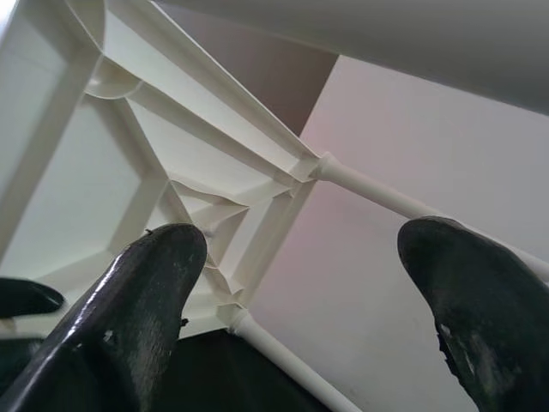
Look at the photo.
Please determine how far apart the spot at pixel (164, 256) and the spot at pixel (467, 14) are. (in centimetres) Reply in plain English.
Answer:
Roughly 12.5 centimetres in a straight line.
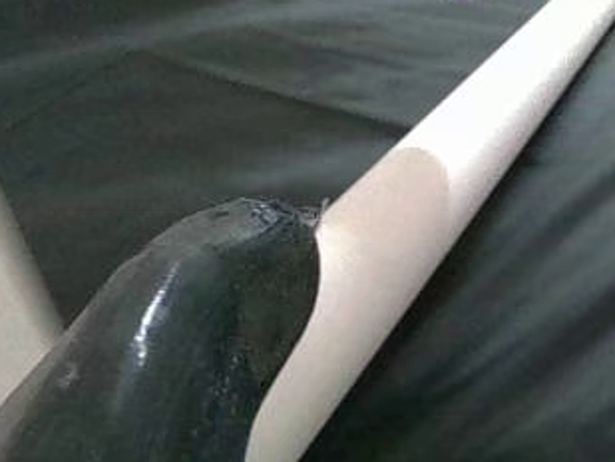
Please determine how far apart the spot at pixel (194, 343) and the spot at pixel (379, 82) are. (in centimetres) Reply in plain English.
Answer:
Roughly 33.6 centimetres in a straight line.
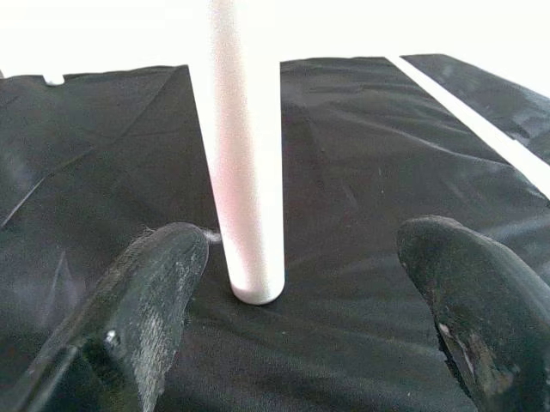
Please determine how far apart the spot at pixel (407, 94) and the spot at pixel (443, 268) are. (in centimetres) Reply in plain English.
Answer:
Roughly 46.1 centimetres in a straight line.
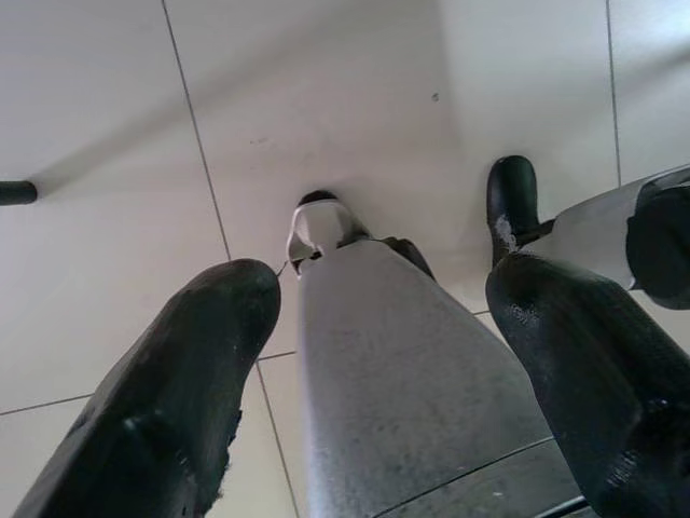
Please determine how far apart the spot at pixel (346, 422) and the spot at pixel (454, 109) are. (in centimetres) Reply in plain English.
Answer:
Roughly 55.3 centimetres in a straight line.
